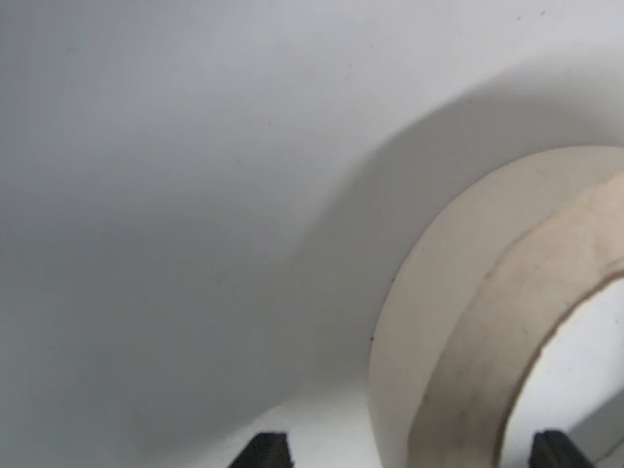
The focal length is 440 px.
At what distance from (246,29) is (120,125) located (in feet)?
0.10

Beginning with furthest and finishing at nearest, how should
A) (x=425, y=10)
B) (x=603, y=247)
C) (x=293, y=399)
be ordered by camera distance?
(x=293, y=399)
(x=425, y=10)
(x=603, y=247)

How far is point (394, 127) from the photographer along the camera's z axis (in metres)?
0.10

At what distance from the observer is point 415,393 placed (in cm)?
7.7

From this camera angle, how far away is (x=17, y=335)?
0.357 ft

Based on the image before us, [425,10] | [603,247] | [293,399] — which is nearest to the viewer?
[603,247]

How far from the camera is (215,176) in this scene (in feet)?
0.34

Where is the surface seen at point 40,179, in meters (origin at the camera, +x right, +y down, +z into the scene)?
(-0.052, -0.011, 0.102)

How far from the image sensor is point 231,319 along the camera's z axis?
0.11m

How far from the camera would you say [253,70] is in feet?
0.32

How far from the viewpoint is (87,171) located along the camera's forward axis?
10.2 cm

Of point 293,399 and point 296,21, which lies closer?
point 296,21

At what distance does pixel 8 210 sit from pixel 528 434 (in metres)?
0.14

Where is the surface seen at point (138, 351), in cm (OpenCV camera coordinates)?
(-3.7, 2.4, 11.1)

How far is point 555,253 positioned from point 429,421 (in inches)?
1.35

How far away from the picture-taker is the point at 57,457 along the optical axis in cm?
11.6

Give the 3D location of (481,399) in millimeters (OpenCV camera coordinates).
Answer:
(29, 27, 73)

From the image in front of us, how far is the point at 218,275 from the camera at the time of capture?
0.11 meters

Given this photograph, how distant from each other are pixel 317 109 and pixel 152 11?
36 millimetres

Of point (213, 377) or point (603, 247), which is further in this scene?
point (213, 377)

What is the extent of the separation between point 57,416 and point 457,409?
0.09 metres
